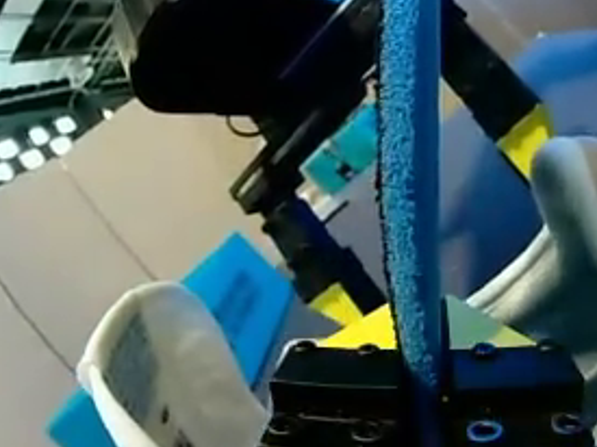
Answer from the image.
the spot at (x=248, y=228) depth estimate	2.85 m
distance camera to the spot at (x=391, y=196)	0.07 m
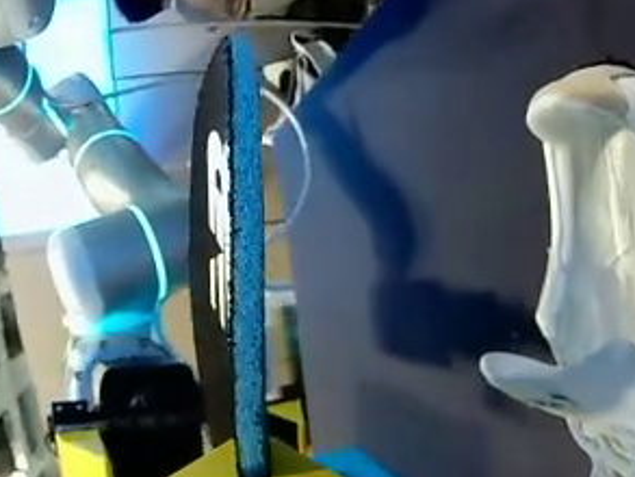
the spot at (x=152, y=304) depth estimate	0.42 m
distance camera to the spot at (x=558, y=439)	0.32 m
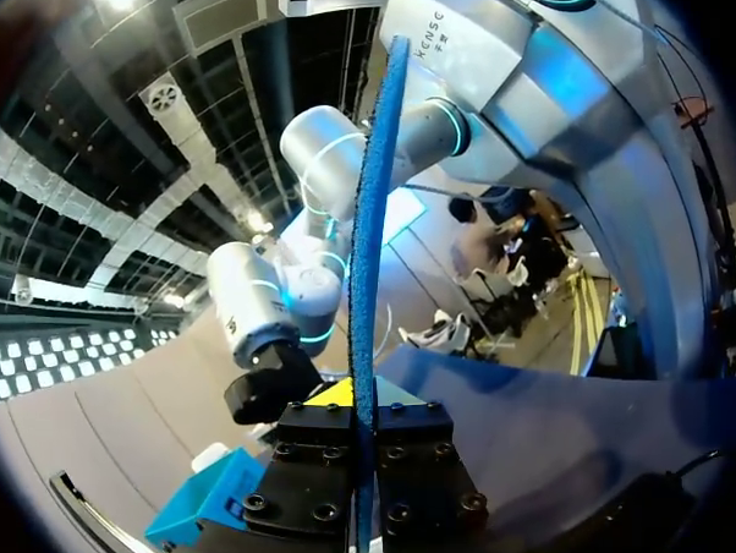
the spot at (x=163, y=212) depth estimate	3.64 m
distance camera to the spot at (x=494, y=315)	1.99 m
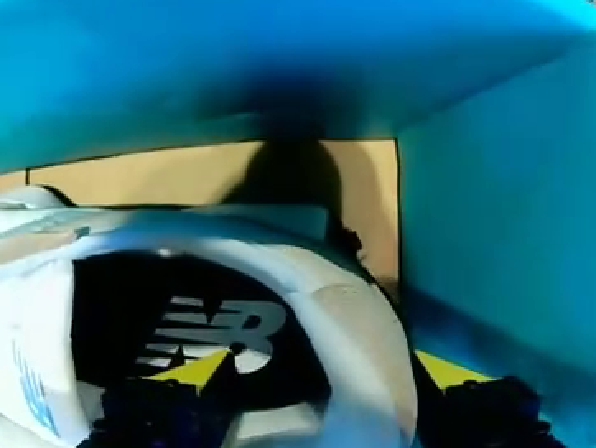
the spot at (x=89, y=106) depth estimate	0.09 m
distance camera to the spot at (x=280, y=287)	0.08 m
